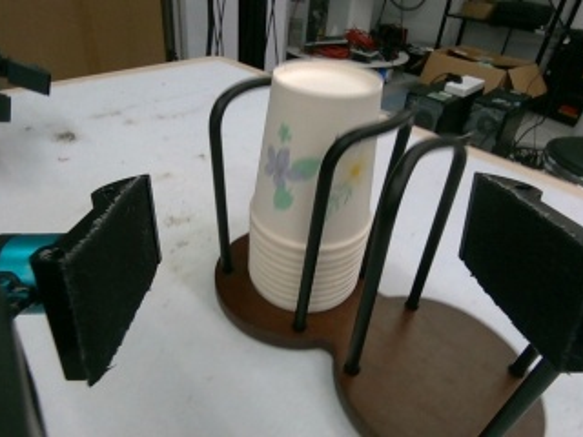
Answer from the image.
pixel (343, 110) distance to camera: 0.17 m
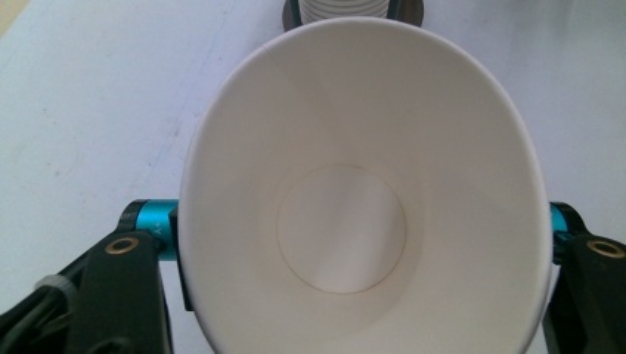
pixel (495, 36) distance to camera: 0.24 m
